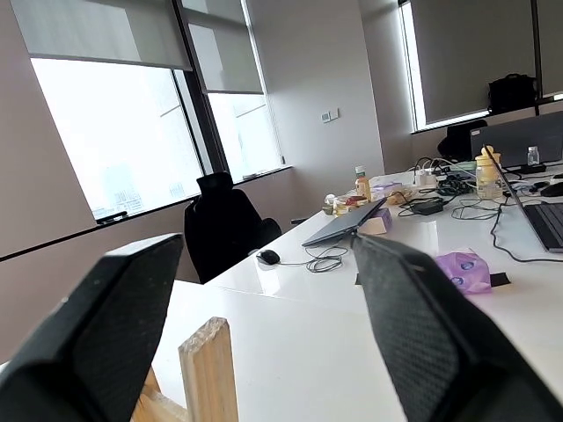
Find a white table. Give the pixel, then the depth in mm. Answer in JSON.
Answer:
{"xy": [290, 352], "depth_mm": 474}

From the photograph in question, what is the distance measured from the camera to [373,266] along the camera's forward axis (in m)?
0.086

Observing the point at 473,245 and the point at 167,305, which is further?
the point at 473,245

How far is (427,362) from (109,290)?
0.075m

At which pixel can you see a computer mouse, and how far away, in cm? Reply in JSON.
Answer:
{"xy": [268, 258], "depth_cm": 89.3}

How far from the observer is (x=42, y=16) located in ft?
4.430

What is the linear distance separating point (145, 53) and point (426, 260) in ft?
7.338

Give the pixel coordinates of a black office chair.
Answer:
(223, 232)

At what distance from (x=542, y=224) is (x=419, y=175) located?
64.4 centimetres

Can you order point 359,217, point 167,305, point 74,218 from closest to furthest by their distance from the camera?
point 167,305 < point 359,217 < point 74,218

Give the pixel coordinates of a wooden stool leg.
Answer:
(208,365)

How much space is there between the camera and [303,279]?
0.737 meters

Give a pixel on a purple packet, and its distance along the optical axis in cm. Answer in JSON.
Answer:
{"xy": [457, 268], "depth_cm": 49.9}

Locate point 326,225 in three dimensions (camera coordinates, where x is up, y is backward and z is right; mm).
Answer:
(3, -1081, 212)

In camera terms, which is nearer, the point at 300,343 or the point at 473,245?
the point at 300,343

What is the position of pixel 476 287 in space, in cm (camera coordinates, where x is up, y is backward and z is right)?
(-11.2, -49.3, 37.2)

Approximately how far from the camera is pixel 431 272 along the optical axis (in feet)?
0.220

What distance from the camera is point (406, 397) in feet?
0.224

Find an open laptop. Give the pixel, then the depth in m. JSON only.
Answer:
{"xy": [342, 225], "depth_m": 0.927}

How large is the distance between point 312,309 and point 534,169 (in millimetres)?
1214

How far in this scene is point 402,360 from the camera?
0.232ft

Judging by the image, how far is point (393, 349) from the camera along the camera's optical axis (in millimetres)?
75

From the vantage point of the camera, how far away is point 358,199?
1229 mm
